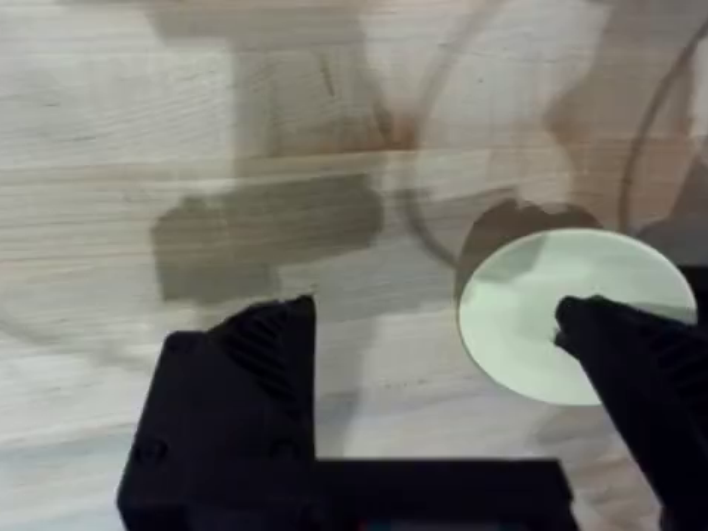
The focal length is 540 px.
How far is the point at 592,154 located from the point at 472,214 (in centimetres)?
7.4

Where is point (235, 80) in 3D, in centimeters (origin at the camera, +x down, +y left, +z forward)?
(-8.1, 5.2, 23.4)

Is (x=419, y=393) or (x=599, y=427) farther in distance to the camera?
(x=599, y=427)

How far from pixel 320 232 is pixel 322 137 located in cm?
4.7

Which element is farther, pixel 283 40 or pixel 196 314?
pixel 196 314

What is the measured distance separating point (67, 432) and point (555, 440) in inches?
12.21

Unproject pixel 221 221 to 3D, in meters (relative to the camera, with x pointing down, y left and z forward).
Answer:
(-0.021, 0.064, 0.255)

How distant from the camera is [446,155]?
10.92 inches

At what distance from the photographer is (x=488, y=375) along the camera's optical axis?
1.114ft

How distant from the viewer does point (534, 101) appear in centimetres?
28.1

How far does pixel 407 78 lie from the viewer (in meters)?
0.257

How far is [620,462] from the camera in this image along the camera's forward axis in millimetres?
409

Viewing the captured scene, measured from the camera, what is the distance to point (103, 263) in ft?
0.807

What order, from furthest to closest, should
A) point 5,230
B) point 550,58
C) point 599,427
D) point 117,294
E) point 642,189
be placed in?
point 599,427 > point 642,189 > point 550,58 > point 117,294 > point 5,230

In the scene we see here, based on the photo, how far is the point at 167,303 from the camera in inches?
10.31

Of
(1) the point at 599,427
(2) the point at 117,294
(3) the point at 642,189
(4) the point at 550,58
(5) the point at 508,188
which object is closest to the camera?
(2) the point at 117,294

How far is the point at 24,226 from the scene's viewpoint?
0.230 metres

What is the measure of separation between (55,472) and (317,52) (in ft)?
0.840

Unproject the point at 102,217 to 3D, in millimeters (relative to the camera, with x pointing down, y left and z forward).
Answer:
(-22, 115, 238)

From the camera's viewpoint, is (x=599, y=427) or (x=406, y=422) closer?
(x=406, y=422)

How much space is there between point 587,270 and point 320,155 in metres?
0.161

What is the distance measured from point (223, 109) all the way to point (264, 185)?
3.9 cm

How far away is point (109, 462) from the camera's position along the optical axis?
0.286m
